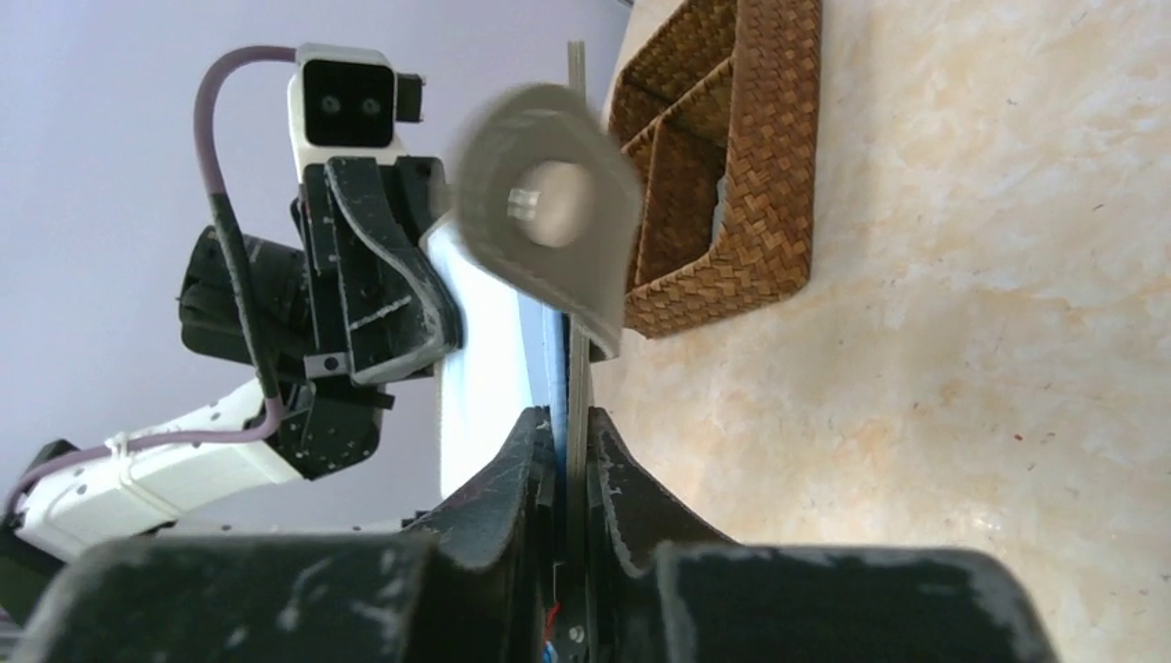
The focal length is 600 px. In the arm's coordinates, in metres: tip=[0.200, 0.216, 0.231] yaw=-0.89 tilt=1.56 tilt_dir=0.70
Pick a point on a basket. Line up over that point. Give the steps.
Basket: pixel (713, 113)
Where the gripper would land: (1053, 558)
Offset right in the image ~ -0.054 m
Offset up in the image ~ 0.345 m
Image right, in the arm's axes = (cos(yaw), sin(yaw)) = (cos(-0.89), sin(-0.89)) = (0.629, -0.777)
Image up, in the arm's axes = (-sin(yaw), cos(yaw)) = (0.777, 0.629)
Move = offset right * image right + offset up * image up = -0.054 * (0.629, -0.777) + 0.345 * (0.777, 0.629) = (0.234, 0.259) m
Goal = tip + move = (0.200, 0.216) + (0.234, 0.259) = (0.434, 0.475) m
Length of the move = sqrt(0.234**2 + 0.259**2) = 0.349 m
Lined up before the move (within 0.02 m)? 0.349 >= 0.02, so no
